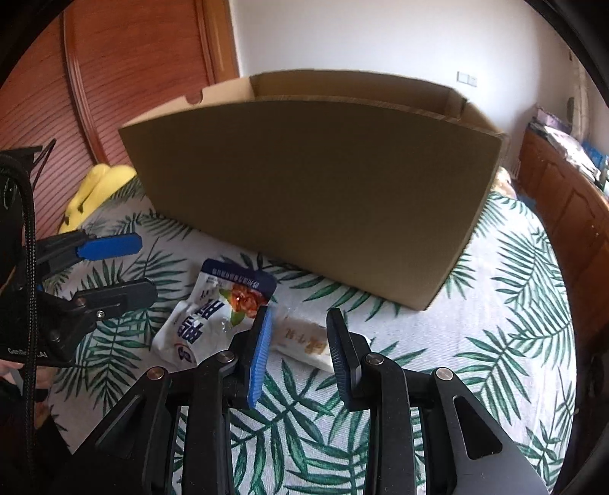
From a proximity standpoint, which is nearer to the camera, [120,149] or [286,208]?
[286,208]

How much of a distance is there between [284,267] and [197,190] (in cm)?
8.9

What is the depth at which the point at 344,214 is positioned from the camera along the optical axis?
0.372 feet

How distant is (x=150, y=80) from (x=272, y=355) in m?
1.062

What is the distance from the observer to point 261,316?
0.106m

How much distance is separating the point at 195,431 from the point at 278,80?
14.98 inches

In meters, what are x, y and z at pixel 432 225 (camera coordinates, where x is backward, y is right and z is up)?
(-0.091, 0.060, 0.012)

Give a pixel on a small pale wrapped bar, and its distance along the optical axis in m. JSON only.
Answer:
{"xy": [303, 341], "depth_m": 0.123}

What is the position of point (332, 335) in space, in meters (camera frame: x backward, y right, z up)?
(-0.100, 0.015, -0.037)

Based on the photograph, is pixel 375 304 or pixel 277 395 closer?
pixel 277 395

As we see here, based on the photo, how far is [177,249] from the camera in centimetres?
20.3

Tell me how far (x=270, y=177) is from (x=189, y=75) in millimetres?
1124

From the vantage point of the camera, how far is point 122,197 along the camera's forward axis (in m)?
0.307

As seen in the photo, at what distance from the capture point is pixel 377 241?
0.115 meters

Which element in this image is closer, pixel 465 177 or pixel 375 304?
pixel 465 177

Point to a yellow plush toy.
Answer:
[95, 190]

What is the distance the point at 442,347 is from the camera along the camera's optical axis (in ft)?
0.391

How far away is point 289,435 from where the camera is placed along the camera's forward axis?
97 mm

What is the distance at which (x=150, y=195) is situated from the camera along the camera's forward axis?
22.2 cm
